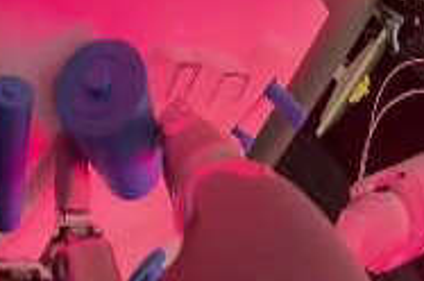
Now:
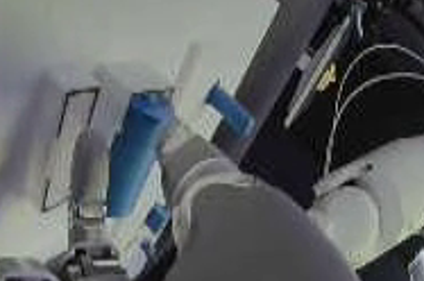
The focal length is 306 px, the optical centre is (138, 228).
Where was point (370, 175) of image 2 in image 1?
[403, 182]
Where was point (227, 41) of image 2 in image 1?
[285, 42]
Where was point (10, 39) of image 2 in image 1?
[143, 9]
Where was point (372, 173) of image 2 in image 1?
[406, 180]
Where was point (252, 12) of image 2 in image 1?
[307, 17]
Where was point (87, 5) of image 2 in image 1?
out of view
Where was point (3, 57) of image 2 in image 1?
[136, 23]
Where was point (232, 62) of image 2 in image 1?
[286, 61]
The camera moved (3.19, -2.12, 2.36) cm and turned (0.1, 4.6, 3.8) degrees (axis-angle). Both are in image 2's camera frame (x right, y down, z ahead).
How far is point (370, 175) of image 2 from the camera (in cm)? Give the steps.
Same point in image 1: (403, 182)
Lens distortion: too large to triangulate
Estimated depth: about 34.3 cm
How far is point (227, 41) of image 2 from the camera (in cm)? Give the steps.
Same point in image 1: (285, 42)
Lens distortion: too large to triangulate
Estimated depth: about 22.5 cm
